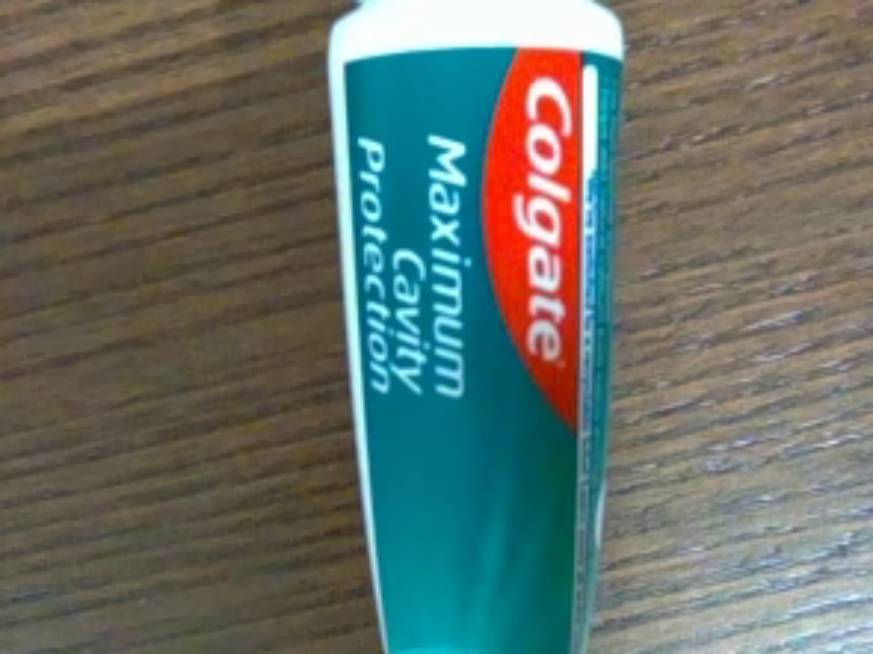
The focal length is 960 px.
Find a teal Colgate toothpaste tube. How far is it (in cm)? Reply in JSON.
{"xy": [472, 362], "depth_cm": 7.1}
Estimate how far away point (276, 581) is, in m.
0.099
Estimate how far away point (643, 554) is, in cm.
9.7
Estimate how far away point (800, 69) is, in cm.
9.0
